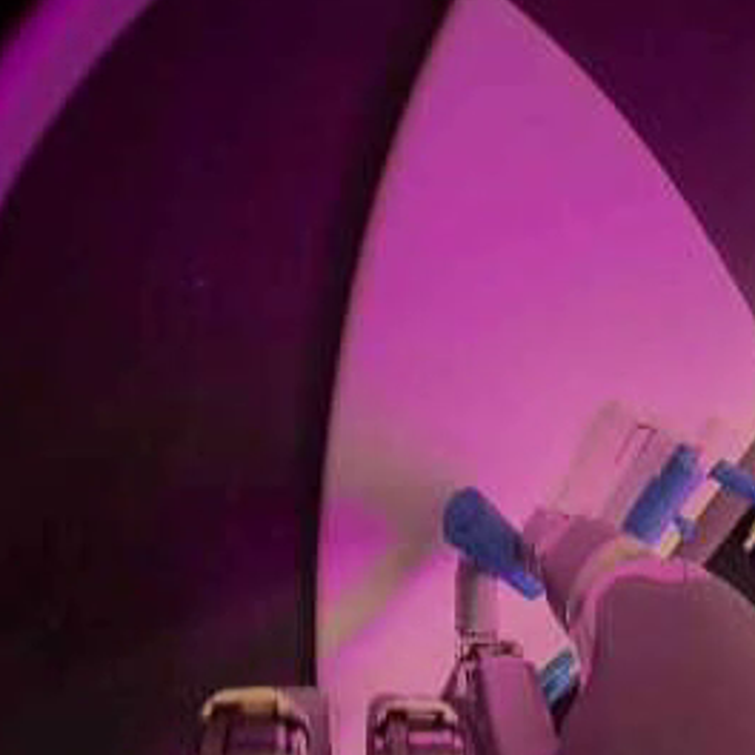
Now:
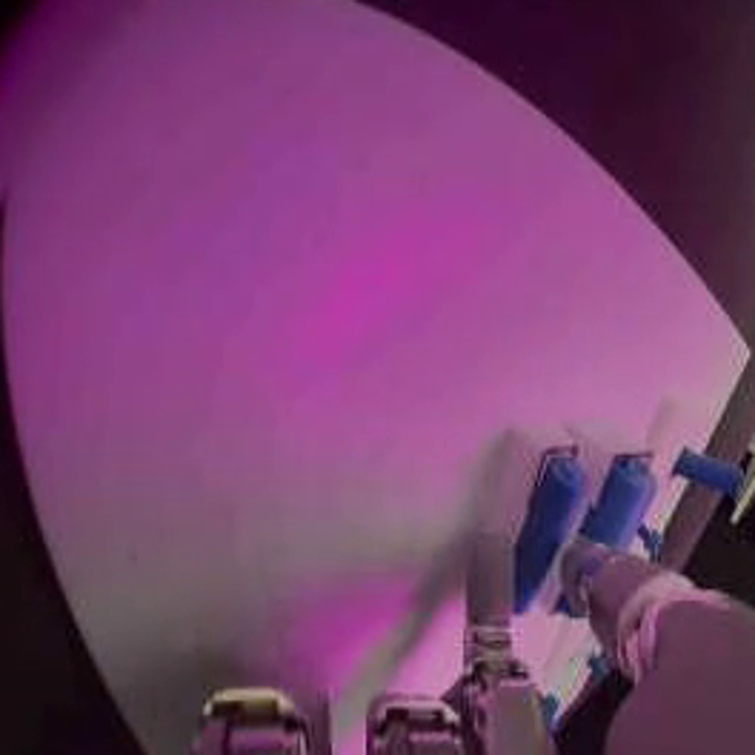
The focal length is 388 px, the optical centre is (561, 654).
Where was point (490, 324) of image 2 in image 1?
[620, 327]
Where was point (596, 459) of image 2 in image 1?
[663, 442]
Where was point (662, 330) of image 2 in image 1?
[722, 357]
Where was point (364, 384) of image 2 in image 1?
[545, 342]
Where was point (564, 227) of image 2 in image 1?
[677, 273]
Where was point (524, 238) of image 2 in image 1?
[653, 276]
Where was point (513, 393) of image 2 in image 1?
[620, 378]
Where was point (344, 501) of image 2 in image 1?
[509, 415]
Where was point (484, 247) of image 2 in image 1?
[630, 277]
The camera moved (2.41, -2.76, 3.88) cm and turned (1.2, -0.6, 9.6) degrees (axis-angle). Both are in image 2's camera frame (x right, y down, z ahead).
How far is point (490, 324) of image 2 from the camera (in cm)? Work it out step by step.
Match in image 1: (620, 327)
Lens distortion: too large to triangulate
Depth: about 8.2 cm
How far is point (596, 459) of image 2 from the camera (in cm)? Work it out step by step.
Match in image 1: (663, 442)
Lens distortion: too large to triangulate
Depth: about 13.0 cm
